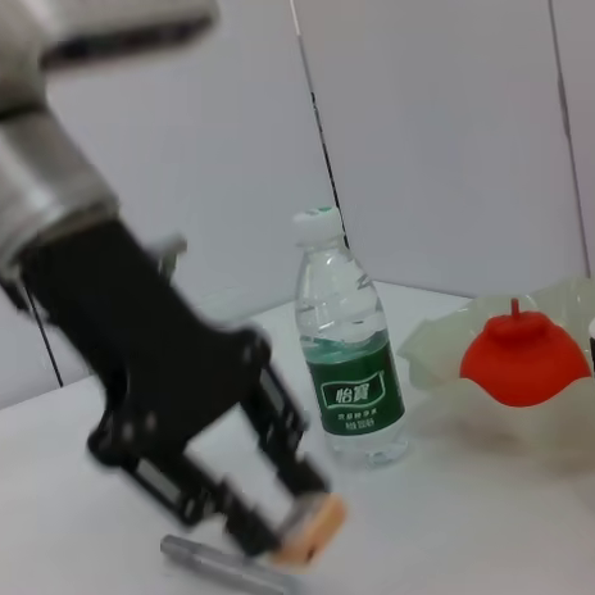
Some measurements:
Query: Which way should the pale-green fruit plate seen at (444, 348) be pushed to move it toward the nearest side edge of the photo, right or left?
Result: right
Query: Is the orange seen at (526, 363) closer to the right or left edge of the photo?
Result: right
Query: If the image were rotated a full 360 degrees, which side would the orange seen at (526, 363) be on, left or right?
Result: right
